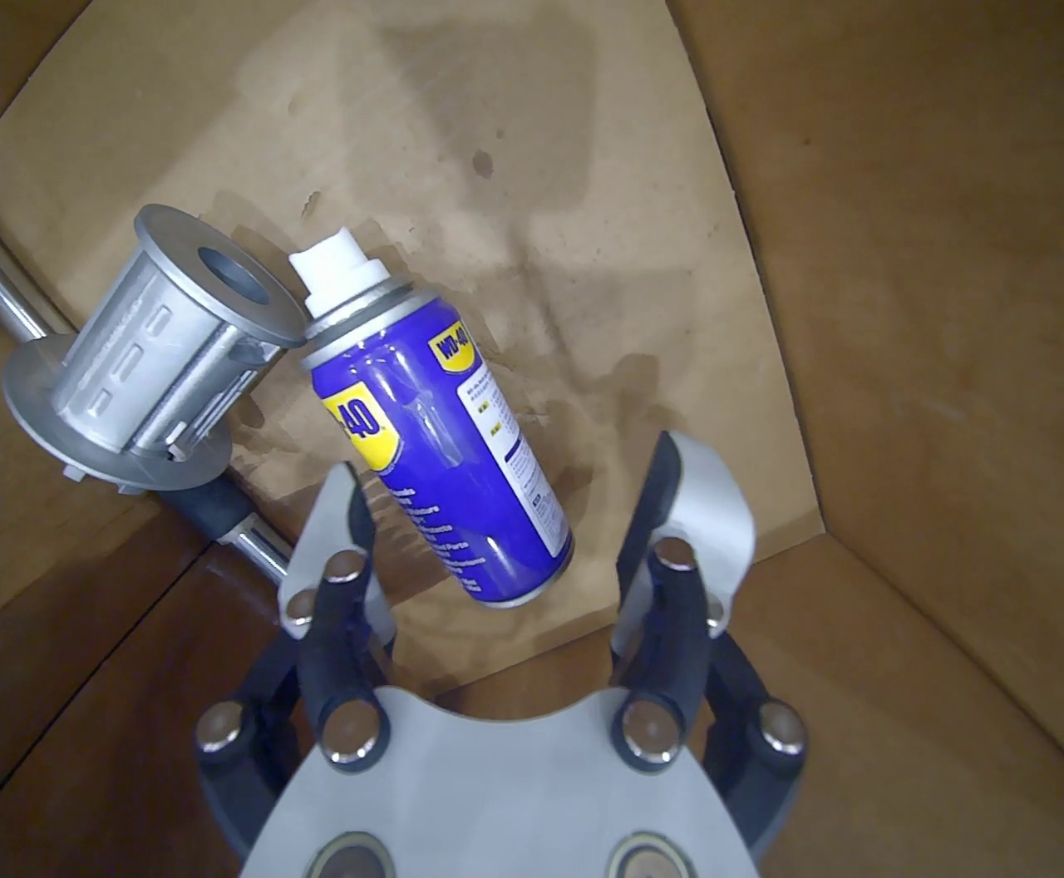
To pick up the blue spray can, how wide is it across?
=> About 4.2 centimeters.
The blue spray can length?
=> About 11.7 centimeters.
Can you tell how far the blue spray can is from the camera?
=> About 9.9 centimeters.
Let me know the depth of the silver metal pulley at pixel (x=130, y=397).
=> About 9.7 centimeters.
